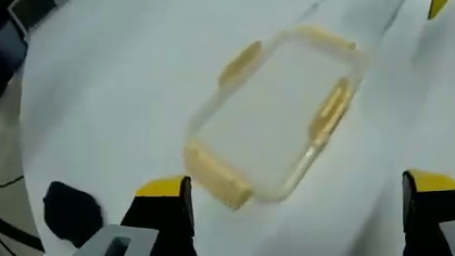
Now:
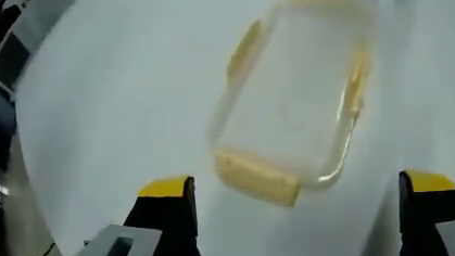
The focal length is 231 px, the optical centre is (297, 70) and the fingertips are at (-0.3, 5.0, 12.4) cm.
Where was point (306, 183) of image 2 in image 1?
[258, 193]
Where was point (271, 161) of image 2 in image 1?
[232, 165]
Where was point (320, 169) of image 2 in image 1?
[274, 185]
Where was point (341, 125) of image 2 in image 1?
[302, 152]
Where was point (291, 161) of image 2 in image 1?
[251, 170]
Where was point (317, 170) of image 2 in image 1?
[271, 185]
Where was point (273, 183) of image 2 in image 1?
[227, 184]
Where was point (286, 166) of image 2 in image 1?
[244, 173]
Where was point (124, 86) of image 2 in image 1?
[130, 66]
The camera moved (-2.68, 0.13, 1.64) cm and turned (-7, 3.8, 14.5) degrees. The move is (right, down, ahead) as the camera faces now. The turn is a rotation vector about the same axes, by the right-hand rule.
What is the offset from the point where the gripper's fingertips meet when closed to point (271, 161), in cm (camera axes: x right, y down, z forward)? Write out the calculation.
In image 1: (232, 165)
Lens distortion: too large to triangulate
Depth ≈ 15.9 cm
Right of the camera ≈ -1.9 cm
Down from the camera ≈ 6.7 cm
From the fingertips = (right, down, depth) − fingertips = (-1.9, 6.7, 15.9) − (-0.3, 5.0, 12.4) = (-1.6, 1.7, 3.5) cm
Between the fingers? no
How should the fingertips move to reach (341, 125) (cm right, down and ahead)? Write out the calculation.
In image 1: (302, 152)
Lens distortion: small
Without the rotation = (302, 152) rotated by (7, -3.8, -14.5) degrees = (303, 120)
Parallax in x = 303 − 341 = -38 px
Pixels from centre = 303 − 297 = 6 px
Depth = (focal length × move right − pixels from centre × move ahead) ÷ parallax = (231 × (-2.68) − 6 × 1.64) ÷ (-38) = (-619.08 − 9.84) ÷ (-38) = -628.92 ÷ (-38) = 16.6 cm
Right of the camera ≈ 3.3 cm
Down from the camera ≈ 4.1 cm
From the fingertips = (right, down, depth) − fingertips = (3.3, 4.1, 16.6) − (-0.3, 5.0, 12.4) = (3.6, -0.9, 4.2) cm
Between the fingers? no
